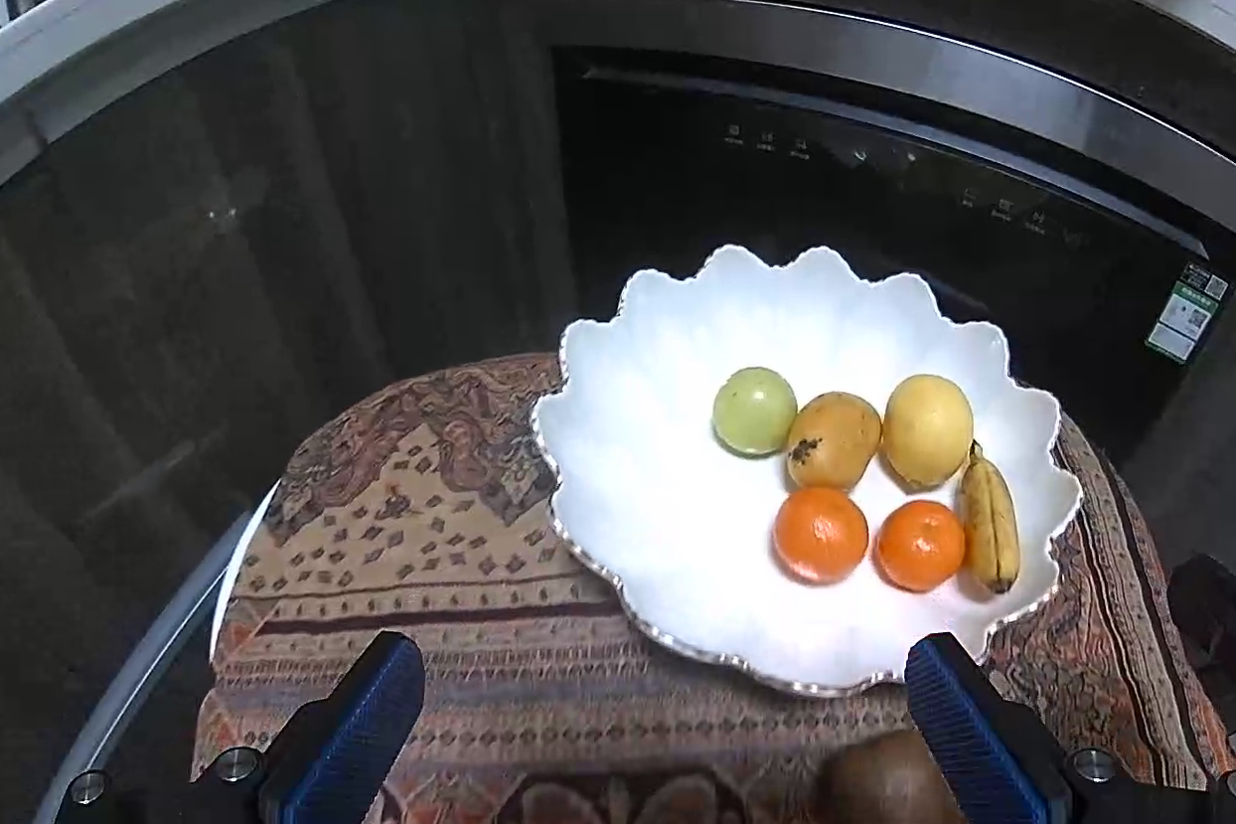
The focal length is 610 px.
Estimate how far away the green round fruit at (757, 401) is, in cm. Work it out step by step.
Real span ≈ 4.9 cm
Endpoints: (737, 452), (770, 370)
Apparent span = √((770 − 737)² + (452 − 370)²) = 88 px
Distance = focal length × real span / apparent span = 610 × 4.9 / 88 = 34.0 cm
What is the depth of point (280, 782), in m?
0.062
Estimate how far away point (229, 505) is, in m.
0.377
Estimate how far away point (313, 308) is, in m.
0.394
